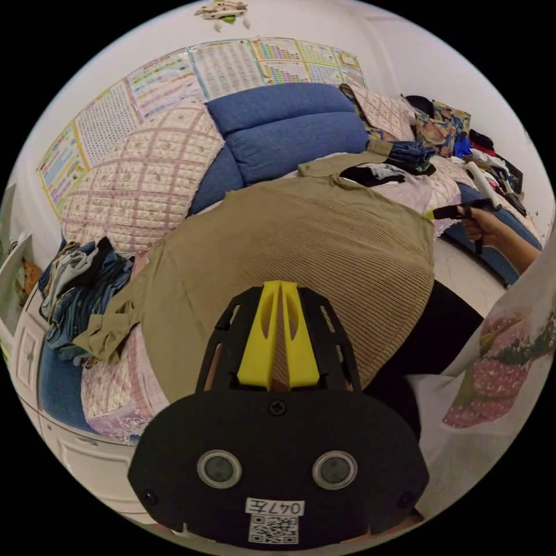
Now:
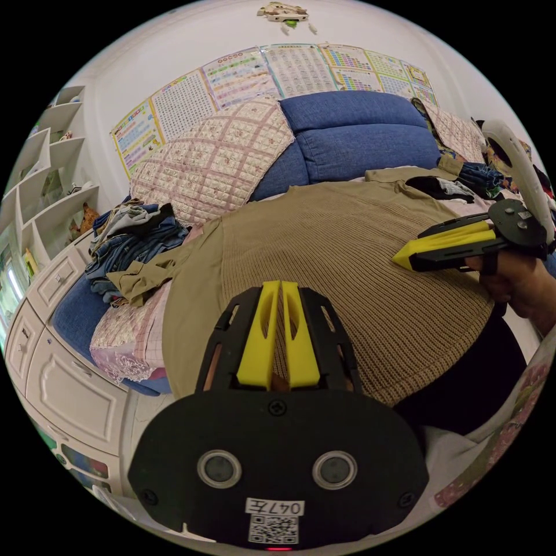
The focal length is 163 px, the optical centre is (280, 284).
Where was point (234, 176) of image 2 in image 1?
[168, 193]
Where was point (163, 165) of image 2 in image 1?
[91, 195]
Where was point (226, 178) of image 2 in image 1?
[159, 197]
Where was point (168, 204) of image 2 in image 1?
[105, 238]
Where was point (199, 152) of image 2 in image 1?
[127, 173]
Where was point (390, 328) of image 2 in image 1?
[356, 321]
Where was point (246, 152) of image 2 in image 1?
[177, 165]
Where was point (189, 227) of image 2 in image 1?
[132, 258]
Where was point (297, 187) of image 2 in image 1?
[234, 192]
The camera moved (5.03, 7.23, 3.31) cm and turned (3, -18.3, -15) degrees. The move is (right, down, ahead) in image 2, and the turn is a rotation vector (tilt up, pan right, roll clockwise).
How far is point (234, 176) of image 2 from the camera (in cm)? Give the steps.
Match in image 1: (168, 193)
Lens distortion: too large to triangulate
Depth ≈ 88.4 cm
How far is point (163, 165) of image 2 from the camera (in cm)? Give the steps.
Match in image 1: (91, 195)
Lens distortion: too large to triangulate
Depth ≈ 83.8 cm
